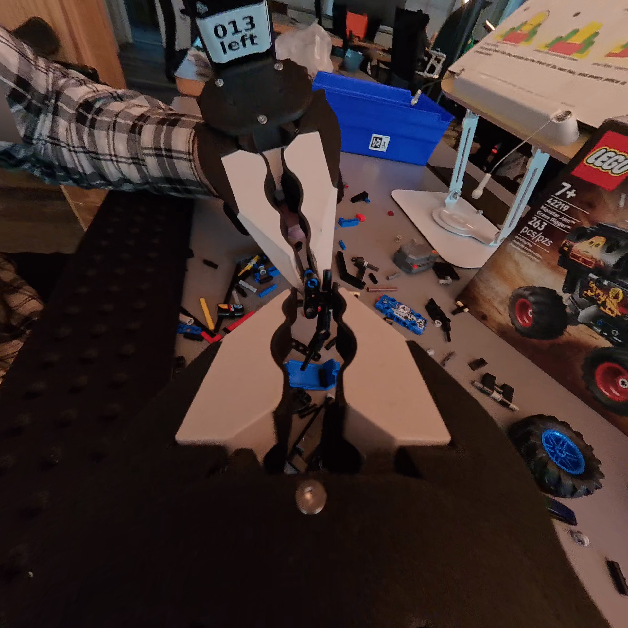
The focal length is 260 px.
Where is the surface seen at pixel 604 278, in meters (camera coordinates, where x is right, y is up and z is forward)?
(0.237, 0.029, 0.214)

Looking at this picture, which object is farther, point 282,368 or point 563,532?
point 563,532

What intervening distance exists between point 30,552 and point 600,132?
419mm

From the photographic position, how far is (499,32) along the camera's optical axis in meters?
0.375

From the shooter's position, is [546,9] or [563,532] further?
[546,9]

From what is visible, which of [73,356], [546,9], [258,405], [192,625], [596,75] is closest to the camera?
[192,625]

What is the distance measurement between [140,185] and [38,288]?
0.190m

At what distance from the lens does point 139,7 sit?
402.5 centimetres

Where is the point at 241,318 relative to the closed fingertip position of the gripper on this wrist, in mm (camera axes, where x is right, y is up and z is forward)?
(-68, -19, 95)

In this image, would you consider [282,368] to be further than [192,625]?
Yes

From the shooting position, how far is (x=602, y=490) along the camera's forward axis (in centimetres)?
20.7

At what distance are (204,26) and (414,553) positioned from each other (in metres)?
0.234

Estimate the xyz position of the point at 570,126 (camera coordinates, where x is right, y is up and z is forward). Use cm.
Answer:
(24.6, 18.0, 25.3)

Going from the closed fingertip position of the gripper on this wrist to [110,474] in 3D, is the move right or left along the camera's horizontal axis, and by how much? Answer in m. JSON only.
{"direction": "left", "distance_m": 0.043}

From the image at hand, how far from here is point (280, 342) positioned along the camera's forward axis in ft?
0.325

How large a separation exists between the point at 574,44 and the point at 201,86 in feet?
2.376

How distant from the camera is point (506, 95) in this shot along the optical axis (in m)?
0.305

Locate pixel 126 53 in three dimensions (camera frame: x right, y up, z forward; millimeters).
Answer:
(-2640, 3655, 3701)

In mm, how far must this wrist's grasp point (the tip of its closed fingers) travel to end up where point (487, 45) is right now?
499

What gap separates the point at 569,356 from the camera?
253 millimetres

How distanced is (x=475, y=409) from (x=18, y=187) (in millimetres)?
2293

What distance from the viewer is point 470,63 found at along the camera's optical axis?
0.381 metres

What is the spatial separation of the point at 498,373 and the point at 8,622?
0.356 metres

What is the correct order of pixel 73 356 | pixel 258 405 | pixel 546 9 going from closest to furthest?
pixel 258 405 → pixel 73 356 → pixel 546 9

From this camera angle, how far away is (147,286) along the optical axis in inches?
9.09

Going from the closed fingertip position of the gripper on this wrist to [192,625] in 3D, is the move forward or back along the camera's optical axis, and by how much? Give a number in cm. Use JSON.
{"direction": "back", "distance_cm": 11.6}

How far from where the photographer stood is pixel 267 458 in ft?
0.575
